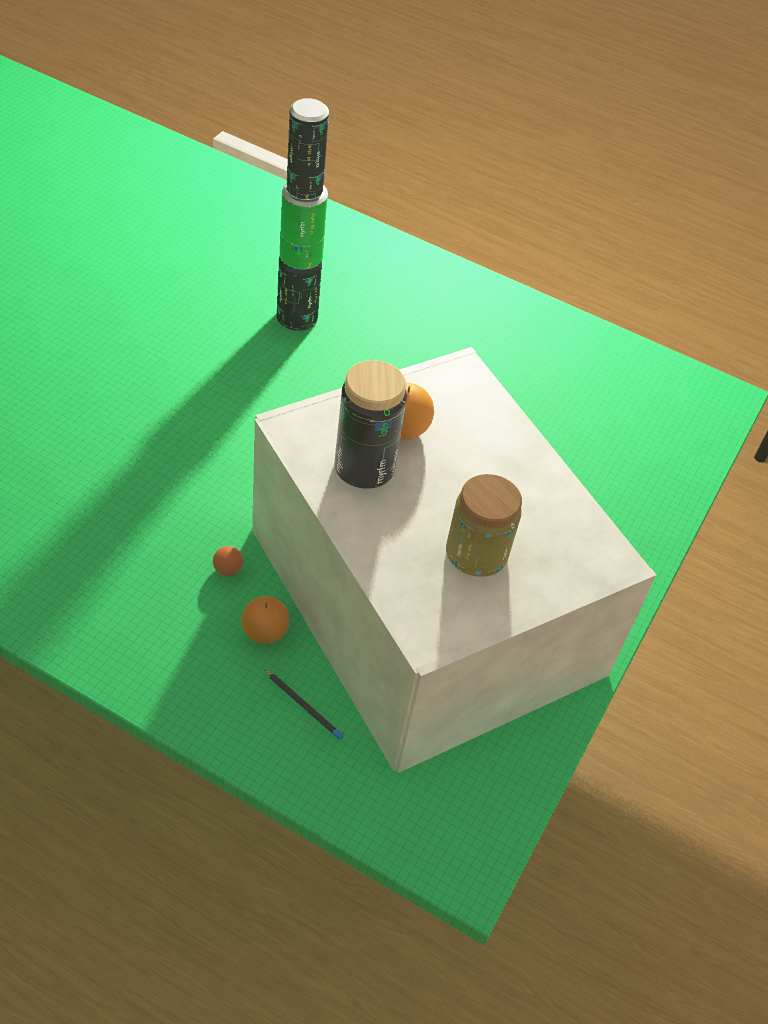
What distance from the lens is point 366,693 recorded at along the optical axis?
1.405m

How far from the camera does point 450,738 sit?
141.0 centimetres

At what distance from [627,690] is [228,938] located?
36.88 inches

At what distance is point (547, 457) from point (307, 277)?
0.543 metres

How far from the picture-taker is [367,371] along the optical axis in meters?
1.306

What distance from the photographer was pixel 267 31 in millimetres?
3901

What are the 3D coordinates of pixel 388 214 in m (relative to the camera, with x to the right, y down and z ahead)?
(0.013, -0.840, 3.349)

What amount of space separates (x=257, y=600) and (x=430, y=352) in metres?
0.582

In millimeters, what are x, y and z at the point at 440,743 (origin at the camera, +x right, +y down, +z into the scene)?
(67, 275, 1406)

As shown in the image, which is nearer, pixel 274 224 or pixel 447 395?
pixel 447 395

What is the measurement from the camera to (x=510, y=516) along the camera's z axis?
125.4 centimetres

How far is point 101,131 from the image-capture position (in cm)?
215.6

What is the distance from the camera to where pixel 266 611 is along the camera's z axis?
1.468 meters

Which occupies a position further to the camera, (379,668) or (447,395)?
(447,395)

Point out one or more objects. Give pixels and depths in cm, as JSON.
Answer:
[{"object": "jar", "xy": [484, 525], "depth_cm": 125.6}]

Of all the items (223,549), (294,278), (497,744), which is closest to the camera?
(497,744)

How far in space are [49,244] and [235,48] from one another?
2.148 metres

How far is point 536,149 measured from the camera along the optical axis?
362.7 cm
